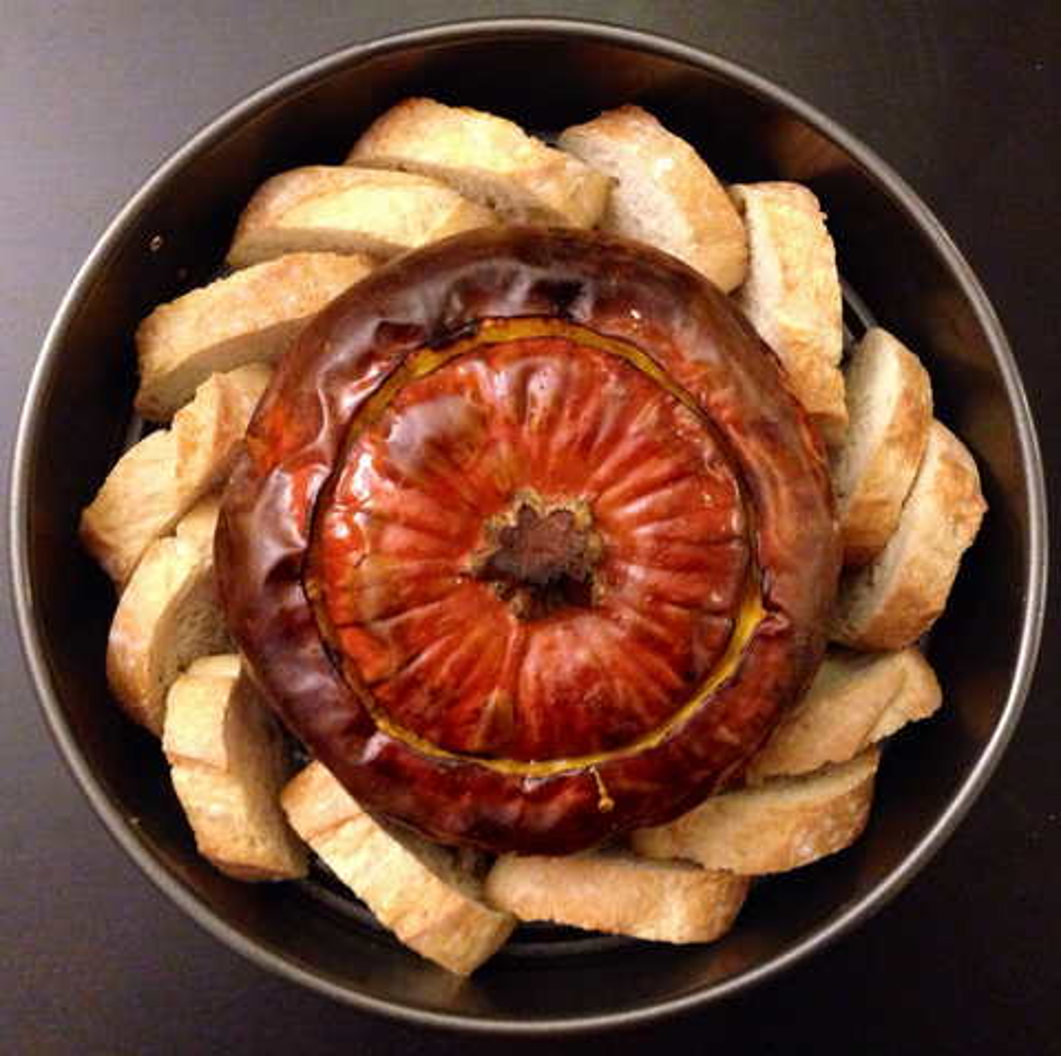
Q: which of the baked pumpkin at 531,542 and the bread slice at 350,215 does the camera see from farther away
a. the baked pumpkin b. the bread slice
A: b
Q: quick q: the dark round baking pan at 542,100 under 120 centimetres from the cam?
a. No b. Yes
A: b
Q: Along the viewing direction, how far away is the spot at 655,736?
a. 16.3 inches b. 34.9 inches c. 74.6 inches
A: a
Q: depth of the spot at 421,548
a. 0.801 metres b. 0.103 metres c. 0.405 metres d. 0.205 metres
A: c
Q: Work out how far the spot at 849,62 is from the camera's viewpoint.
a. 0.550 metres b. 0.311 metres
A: a
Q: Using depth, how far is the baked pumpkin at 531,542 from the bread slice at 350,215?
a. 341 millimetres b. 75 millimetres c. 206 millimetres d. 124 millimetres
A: d
